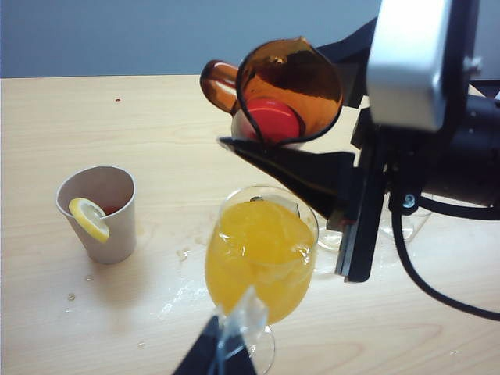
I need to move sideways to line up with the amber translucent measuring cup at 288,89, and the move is 1 inch right.
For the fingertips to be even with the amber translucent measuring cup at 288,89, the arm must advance 6 inches.
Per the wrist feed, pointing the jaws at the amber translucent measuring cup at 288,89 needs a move up.
